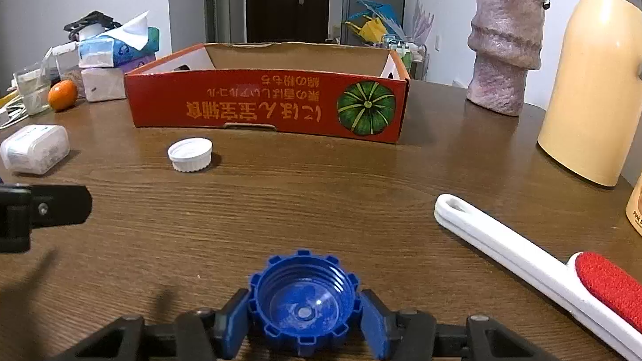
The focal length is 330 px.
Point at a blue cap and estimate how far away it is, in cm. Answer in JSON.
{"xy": [303, 300], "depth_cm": 14.7}
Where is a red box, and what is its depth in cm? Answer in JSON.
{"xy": [301, 88], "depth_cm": 30.7}
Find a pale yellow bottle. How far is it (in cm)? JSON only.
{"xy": [573, 140], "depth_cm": 29.9}
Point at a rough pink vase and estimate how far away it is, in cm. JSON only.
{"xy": [507, 24], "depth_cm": 37.0}
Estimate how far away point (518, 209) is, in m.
0.25
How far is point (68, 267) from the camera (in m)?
0.18
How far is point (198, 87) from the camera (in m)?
0.32
